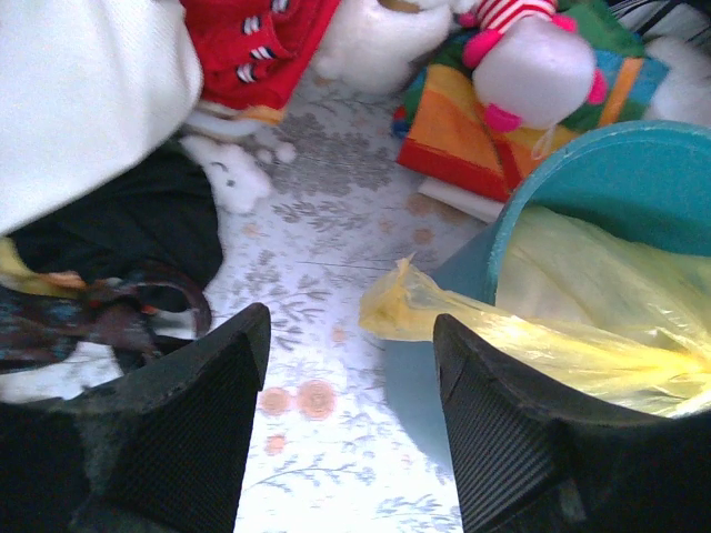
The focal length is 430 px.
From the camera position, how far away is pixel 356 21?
1.447 ft

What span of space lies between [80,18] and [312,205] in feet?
0.835

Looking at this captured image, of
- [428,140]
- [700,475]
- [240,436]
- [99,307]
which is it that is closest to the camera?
[700,475]

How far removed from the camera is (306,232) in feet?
1.545

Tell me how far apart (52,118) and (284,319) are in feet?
0.844

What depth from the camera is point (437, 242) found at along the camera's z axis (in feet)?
1.622

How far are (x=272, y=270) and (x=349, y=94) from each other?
0.773 ft

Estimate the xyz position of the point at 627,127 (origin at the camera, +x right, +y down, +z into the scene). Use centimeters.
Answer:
(14.5, -7.8, 22.7)

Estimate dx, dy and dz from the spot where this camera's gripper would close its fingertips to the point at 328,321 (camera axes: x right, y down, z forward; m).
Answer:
(-0.026, 0.034, 0.302)

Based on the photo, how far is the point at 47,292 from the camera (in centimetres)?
38.9

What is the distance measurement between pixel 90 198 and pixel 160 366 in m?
0.326

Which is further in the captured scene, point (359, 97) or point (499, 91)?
point (359, 97)

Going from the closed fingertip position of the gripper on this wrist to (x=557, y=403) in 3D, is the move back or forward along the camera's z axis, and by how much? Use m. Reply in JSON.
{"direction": "back", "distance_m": 0.074}

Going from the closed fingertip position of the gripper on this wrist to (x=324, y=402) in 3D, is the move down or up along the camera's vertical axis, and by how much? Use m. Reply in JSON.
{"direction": "down", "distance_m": 0.113}

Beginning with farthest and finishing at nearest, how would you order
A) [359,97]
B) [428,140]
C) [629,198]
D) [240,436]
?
[359,97]
[428,140]
[629,198]
[240,436]

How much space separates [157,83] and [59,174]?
4.16 inches

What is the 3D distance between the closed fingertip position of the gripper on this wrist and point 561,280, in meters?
0.164

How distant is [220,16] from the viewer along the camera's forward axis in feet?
1.155

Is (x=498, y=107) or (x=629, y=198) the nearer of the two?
(x=629, y=198)

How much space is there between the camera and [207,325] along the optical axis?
0.392m

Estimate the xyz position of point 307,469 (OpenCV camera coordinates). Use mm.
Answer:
(-46, 188, 413)

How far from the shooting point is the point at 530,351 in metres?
0.168

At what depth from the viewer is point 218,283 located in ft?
1.458

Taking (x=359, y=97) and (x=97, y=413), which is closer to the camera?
(x=97, y=413)

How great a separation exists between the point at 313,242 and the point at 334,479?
240 mm

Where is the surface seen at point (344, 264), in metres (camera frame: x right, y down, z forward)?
(-0.011, -0.010, 0.469)

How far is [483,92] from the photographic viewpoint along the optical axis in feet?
1.579
